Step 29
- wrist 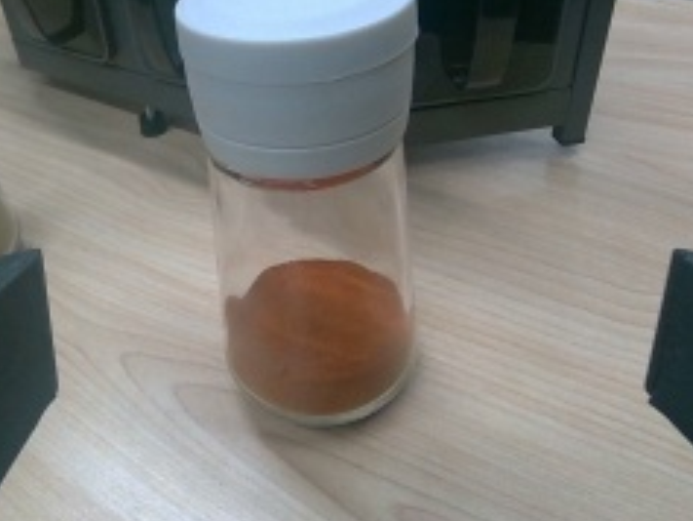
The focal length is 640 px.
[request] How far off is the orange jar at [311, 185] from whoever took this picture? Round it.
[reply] Depth: 15 centimeters.
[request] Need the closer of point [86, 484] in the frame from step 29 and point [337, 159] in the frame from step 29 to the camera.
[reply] It looks like point [337, 159] in the frame from step 29 is nearer.
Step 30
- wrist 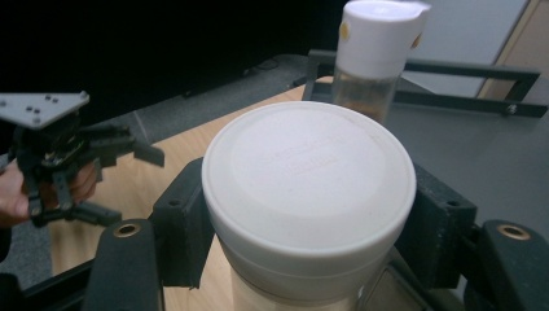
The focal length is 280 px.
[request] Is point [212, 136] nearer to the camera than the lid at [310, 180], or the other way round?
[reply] The lid at [310, 180] is nearer the lens.
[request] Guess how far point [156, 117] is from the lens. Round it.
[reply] Point [156, 117] sits about 158 centimeters away.
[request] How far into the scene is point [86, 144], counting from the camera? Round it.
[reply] It's roughly 30 centimeters from the lens.
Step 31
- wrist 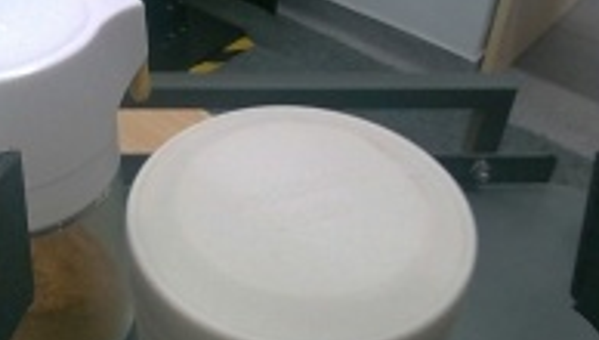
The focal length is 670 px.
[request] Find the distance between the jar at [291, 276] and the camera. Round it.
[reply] It's roughly 11 centimeters from the lens.
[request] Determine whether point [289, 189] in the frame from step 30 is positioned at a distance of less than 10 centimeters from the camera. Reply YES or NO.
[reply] YES
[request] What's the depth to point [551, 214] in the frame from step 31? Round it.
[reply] 31 centimeters, roughly.
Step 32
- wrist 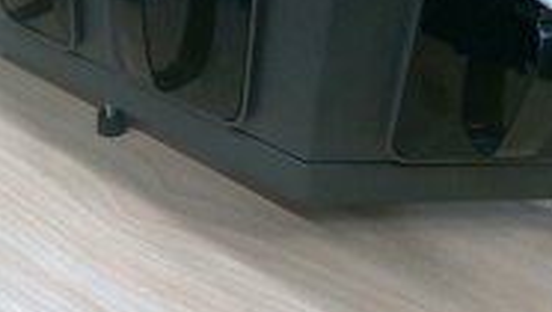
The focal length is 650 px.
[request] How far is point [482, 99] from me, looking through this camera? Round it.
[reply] 25 centimeters, roughly.
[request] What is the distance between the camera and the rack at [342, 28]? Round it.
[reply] I'd say 23 centimeters.
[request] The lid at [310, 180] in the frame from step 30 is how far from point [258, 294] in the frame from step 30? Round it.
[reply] Best guess: 4 centimeters.
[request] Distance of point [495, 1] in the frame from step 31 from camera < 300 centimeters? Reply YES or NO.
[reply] YES
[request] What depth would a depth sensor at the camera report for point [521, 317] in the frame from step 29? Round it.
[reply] About 25 centimeters.
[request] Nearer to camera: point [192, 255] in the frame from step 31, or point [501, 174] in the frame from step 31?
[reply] Looks like point [192, 255] in the frame from step 31.
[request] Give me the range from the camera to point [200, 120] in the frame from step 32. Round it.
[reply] I'd say 30 centimeters.
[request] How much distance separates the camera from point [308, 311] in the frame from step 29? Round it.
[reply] 18 centimeters from the camera.
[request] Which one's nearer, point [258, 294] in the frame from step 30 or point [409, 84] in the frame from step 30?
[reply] Closer: point [258, 294] in the frame from step 30
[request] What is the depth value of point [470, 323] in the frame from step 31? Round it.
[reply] Depth: 27 centimeters.
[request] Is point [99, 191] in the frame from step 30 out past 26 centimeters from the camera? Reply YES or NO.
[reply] YES
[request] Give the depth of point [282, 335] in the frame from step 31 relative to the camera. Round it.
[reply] 10 centimeters, roughly.
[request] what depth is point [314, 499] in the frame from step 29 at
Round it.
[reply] It's about 19 centimeters away.
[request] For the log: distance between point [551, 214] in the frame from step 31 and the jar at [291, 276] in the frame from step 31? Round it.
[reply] 23 centimeters or so.
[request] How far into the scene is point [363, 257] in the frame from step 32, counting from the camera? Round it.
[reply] It's 28 centimeters away.
